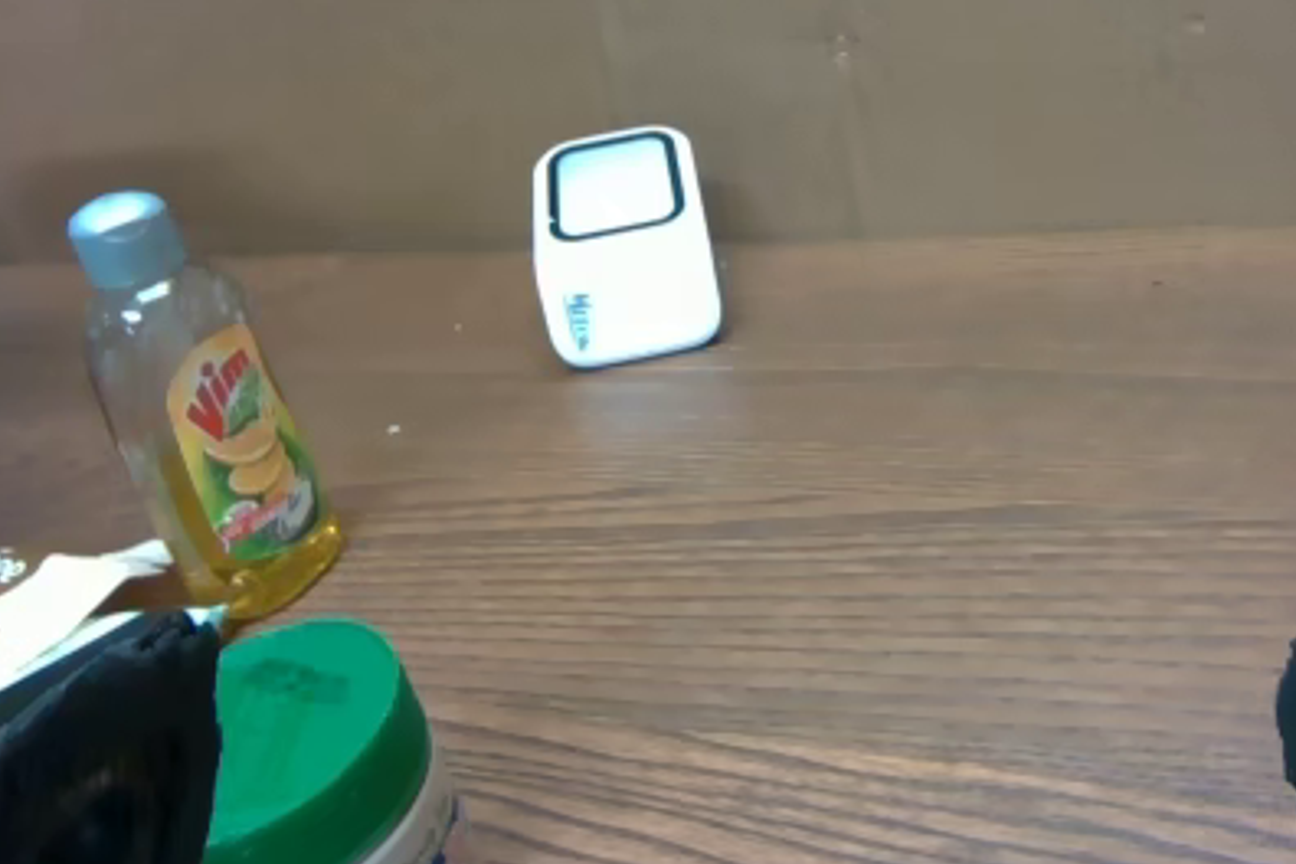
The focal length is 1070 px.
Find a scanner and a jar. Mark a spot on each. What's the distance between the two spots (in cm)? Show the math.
Scanner: at (623, 243), depth ≈ 54.0 cm
Jar: at (325, 744), depth ≈ 23.5 cm
Gap across the image ≈ 12.4 cm
Depth gap = 54.0 - 23.5 = 30.5 cm
Total distance = sqrt(gap across the image^2 + depth gap^2) = sqrt(12.4^2 + 30.5^2) = 32.9 cm
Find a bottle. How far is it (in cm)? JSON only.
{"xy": [214, 417], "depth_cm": 38.1}
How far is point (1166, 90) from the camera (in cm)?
56.4
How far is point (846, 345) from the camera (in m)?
0.533
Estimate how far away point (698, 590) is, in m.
0.386
